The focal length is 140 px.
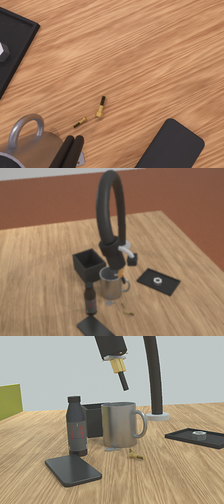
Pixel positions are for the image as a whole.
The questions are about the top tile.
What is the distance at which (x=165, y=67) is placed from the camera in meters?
0.271

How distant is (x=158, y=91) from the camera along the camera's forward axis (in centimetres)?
26.5

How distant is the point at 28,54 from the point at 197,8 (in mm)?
344

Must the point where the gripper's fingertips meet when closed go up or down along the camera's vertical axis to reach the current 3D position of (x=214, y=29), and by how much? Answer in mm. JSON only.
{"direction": "up", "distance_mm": 148}

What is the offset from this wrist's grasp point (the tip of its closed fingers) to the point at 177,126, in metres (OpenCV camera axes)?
(0.142, 0.031, 0.139)

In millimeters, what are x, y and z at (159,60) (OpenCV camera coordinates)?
(90, -45, 273)

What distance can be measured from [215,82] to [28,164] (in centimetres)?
31.5

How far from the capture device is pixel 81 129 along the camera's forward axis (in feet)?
0.850

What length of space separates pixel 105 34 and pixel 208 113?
0.791 ft

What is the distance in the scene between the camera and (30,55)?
0.279 metres

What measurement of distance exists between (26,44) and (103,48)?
0.476 feet

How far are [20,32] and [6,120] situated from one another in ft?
0.558

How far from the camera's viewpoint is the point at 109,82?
0.883 feet

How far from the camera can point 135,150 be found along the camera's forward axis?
0.830 feet

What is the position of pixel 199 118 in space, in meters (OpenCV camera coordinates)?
(0.157, 0.062, 0.258)

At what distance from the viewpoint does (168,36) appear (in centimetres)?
27.8

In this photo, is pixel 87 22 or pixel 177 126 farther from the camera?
pixel 87 22

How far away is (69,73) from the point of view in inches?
10.73

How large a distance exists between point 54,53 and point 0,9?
0.449ft

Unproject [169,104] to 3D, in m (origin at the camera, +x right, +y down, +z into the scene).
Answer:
(0.104, 0.038, 0.262)

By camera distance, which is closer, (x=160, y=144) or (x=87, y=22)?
(x=160, y=144)

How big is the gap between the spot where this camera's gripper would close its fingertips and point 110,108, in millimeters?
155

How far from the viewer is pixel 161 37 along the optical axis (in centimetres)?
27.8

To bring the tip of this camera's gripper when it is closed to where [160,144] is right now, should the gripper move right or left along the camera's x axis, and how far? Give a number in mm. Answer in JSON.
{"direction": "right", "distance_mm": 110}

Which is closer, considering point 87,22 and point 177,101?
point 177,101
